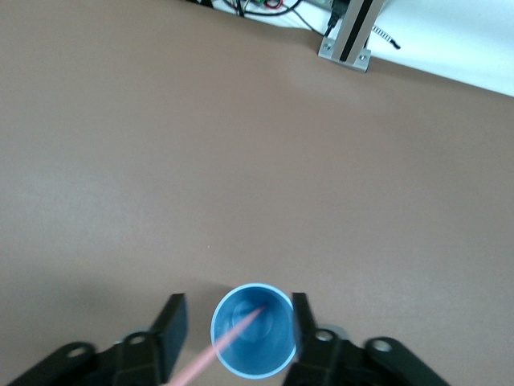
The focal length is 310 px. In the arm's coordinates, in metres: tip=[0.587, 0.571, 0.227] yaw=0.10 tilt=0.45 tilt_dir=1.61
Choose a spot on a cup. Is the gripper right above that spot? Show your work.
Cup: pixel (254, 331)
Where the gripper would land: (243, 303)
Offset right in the picture ≈ 0.014 m
Offset up in the picture ≈ -0.032 m
Picture right, in the arm's axes = (cos(yaw), sin(yaw)) = (cos(0.10), sin(0.10)) = (0.995, 0.100)
Picture up, in the arm's axes = (-sin(yaw), cos(yaw)) = (-0.100, 0.995)
Move = offset right × picture right + offset up × picture up = 0.014 × (0.995, 0.100) + (-0.032) × (-0.100, 0.995) = (0.017, -0.030) m
Target = tip + move = (0.587, 0.571) + (0.017, -0.030) = (0.604, 0.541) m
Length of the move = √(0.017² + (-0.030)²) = 0.034 m
Lined up (within 0.02 m)? 0.034 ≥ 0.02, so no
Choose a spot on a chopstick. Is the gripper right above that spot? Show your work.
Chopstick: pixel (229, 342)
Where the gripper would land: (243, 303)
Offset right in the picture ≈ -0.014 m
Offset up in the picture ≈ -0.036 m
Picture right, in the arm's axes = (cos(yaw), sin(yaw)) = (cos(0.10), sin(0.10)) = (0.995, 0.100)
Picture up, in the arm's axes = (-sin(yaw), cos(yaw)) = (-0.100, 0.995)
Move = offset right × picture right + offset up × picture up = -0.014 × (0.995, 0.100) + (-0.036) × (-0.100, 0.995) = (-0.010, -0.037) m
Target = tip + move = (0.587, 0.571) + (-0.010, -0.037) = (0.577, 0.534) m
Length of the move = √((-0.010)² + (-0.037)²) = 0.038 m
Lined up (within 0.02 m)? 0.038 ≥ 0.02, so no
